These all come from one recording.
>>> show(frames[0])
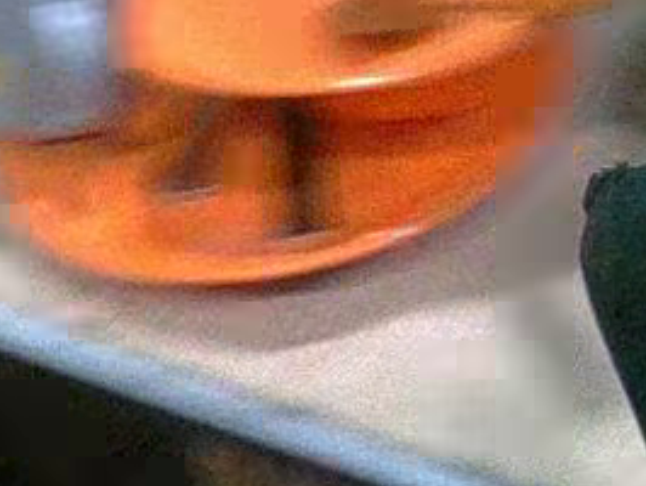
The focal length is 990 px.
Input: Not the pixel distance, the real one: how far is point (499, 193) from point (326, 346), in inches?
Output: 2.8
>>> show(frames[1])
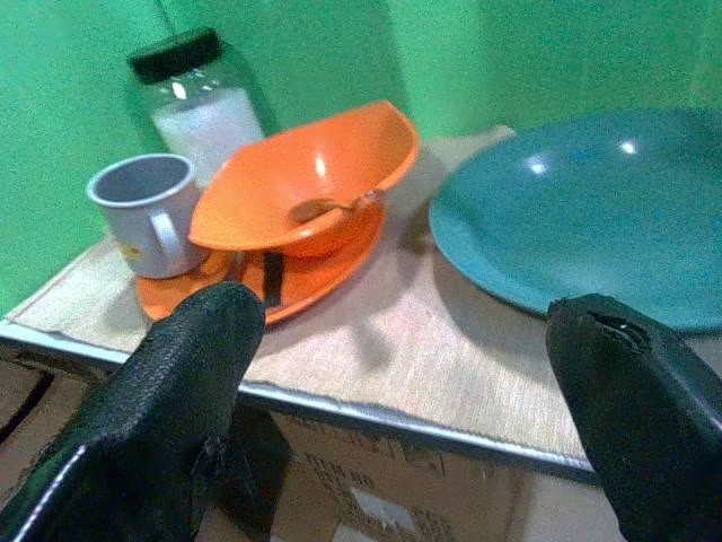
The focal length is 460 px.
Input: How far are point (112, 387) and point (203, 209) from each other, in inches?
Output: 11.7
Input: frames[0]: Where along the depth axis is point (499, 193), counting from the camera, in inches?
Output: 11.8
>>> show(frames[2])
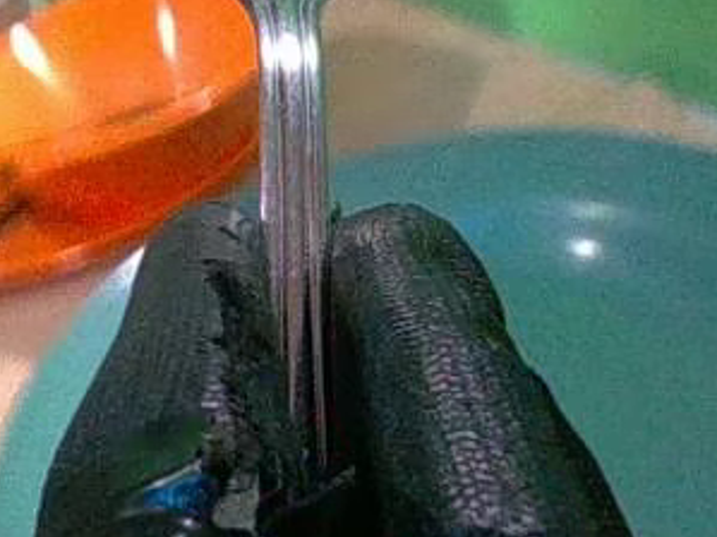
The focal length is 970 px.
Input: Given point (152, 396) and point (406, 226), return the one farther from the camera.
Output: point (406, 226)
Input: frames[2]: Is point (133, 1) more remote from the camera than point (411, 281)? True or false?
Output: true
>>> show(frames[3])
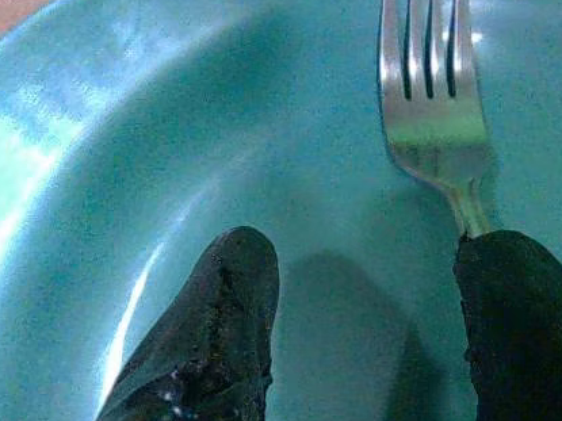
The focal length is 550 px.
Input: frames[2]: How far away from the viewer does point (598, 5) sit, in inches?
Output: 14.0
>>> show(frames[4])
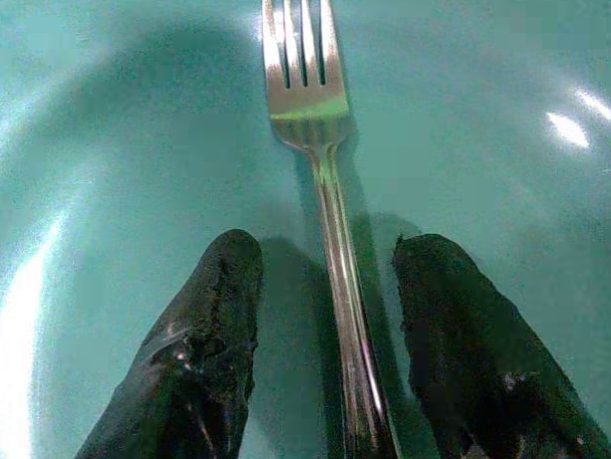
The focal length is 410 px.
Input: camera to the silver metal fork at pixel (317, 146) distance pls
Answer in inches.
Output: 4.5
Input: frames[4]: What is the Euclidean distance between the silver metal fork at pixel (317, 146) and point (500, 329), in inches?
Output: 2.7
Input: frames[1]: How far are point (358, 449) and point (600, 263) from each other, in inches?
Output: 15.8
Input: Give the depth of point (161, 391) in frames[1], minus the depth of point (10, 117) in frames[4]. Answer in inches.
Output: -1.6
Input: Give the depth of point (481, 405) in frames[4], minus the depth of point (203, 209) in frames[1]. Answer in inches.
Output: -10.9
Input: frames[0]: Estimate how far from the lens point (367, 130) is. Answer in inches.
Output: 12.8
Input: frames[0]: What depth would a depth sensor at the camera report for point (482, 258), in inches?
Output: 11.1
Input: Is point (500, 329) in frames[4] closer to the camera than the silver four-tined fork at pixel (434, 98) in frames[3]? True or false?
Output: true
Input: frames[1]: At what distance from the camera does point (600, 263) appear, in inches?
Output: 10.3
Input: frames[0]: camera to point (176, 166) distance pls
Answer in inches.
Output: 13.1
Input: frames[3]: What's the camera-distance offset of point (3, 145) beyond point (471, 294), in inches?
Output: 1.1
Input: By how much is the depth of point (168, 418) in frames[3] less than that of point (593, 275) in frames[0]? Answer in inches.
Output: 1.6
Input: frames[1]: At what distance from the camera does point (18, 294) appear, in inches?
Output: 16.6
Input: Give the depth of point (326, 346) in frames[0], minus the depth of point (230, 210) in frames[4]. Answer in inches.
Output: 6.5
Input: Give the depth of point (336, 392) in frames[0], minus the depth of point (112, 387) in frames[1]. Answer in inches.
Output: 7.8
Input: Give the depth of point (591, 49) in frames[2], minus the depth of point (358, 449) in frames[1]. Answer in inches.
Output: -7.5
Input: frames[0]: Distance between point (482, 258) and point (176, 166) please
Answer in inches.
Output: 4.3
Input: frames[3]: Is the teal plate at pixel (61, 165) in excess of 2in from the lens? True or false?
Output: true
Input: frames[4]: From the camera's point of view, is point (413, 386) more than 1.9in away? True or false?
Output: true
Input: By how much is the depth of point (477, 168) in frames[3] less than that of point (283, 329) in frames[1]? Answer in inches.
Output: 7.3
